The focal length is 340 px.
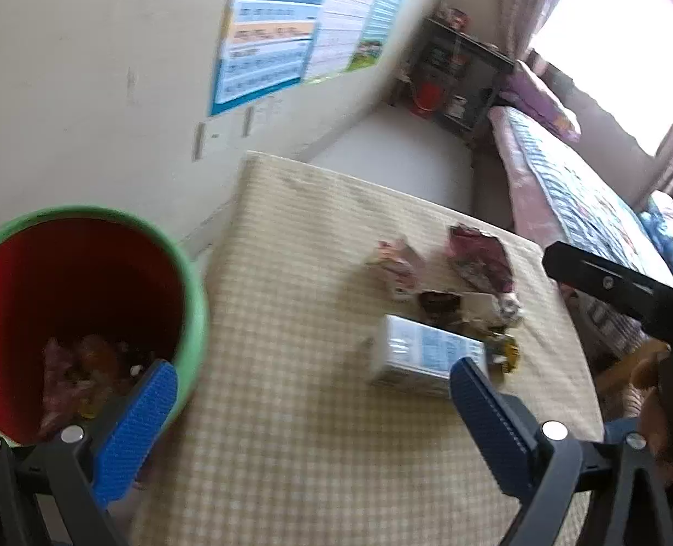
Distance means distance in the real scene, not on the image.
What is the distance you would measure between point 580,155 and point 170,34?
287.5 centimetres

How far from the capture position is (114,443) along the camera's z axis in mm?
62

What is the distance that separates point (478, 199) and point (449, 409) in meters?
1.37

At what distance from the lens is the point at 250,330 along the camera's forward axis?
27.5 centimetres

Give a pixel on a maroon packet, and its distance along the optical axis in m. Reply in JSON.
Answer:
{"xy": [481, 254], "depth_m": 0.390}

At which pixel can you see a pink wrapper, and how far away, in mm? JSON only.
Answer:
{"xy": [393, 263], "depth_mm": 342}

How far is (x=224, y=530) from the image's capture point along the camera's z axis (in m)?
0.17

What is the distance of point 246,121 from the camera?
2.370 feet

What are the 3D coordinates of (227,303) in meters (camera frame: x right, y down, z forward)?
(-0.095, 0.027, 0.282)

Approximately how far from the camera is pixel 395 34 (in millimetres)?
1381

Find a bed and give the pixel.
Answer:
(585, 196)

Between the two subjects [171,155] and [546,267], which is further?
[171,155]

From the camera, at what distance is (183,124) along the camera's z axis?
20.56 inches

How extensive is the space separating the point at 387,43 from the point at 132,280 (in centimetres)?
162.5

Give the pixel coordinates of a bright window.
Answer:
(617,44)

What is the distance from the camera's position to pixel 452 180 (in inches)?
66.74

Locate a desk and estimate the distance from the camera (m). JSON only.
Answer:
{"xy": [294, 470], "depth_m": 0.213}

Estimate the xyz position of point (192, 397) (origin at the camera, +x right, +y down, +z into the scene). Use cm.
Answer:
(-10.5, 9.3, 22.0)

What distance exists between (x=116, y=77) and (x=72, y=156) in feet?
0.40

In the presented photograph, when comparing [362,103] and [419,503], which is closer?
[419,503]

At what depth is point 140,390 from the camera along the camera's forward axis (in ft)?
0.27

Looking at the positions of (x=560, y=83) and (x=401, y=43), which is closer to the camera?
(x=401, y=43)
